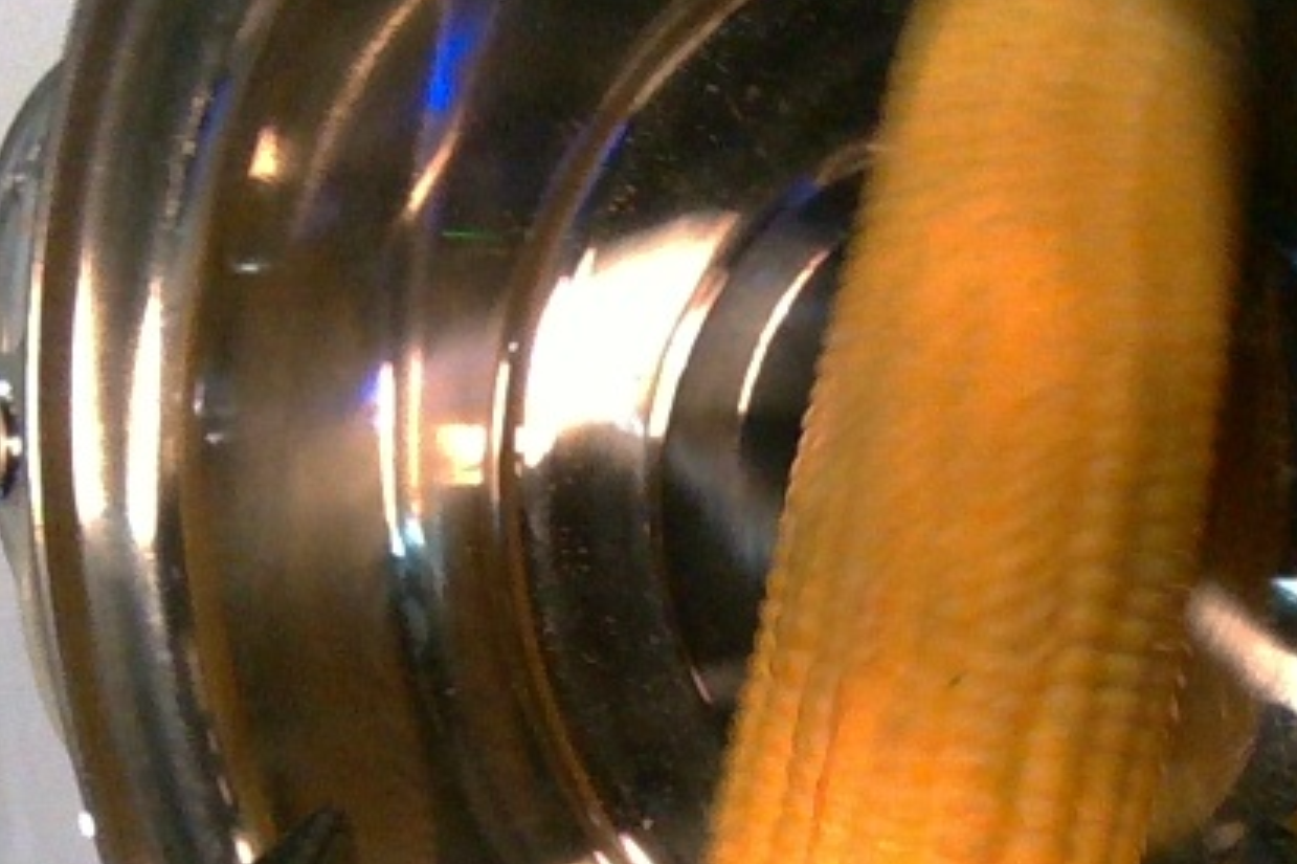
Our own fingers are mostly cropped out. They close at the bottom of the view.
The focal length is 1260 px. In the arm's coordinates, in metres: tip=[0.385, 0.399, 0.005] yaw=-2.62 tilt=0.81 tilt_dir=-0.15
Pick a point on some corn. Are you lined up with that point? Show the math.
Corn: at (1003, 567)
Where the gripper would land, going straight down: (1028, 768)
Gap right in the image ≈ -0.003 m
Gap up in the image ≈ 0.021 m
Image right, in the arm's axes = (cos(yaw), sin(yaw)) = (cos(-2.62), sin(-2.62)) = (-0.867, -0.498)
Image up, in the arm's axes = (-sin(yaw), cos(yaw)) = (0.498, -0.867)
Move = gap right * image right + gap up * image up = -0.003 * (-0.867, -0.498) + 0.021 * (0.498, -0.867) = (0.013, -0.017) m
New position = tip + move = (0.385, 0.399) + (0.013, -0.017) = (0.398, 0.382) m
Distance to move = sqrt(0.013^2 + (-0.017)^2) = 0.021 m
Lined up (within 0.02 m)? 0.021 >= 0.02, so no
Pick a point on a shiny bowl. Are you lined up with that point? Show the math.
Shiny bowl: at (315, 438)
Where the gripper would land, going straight down: (1028, 768)
Gap right in the image ≈ -0.134 m
Gap up in the image ≈ 0.038 m
Image right, in the arm's axes = (cos(yaw), sin(yaw)) = (cos(-2.62), sin(-2.62)) = (-0.867, -0.498)
Image up, in the arm's axes = (-sin(yaw), cos(yaw)) = (0.498, -0.867)
Move = gap right * image right + gap up * image up = -0.134 * (-0.867, -0.498) + 0.038 * (0.498, -0.867) = (0.135, 0.034) m
New position = tip + move = (0.385, 0.399) + (0.135, 0.034) = (0.520, 0.433) m
Distance to move = sqrt(0.135^2 + 0.034^2) = 0.139 m
Lined up (within 0.02 m)? 0.139 >= 0.02, so no
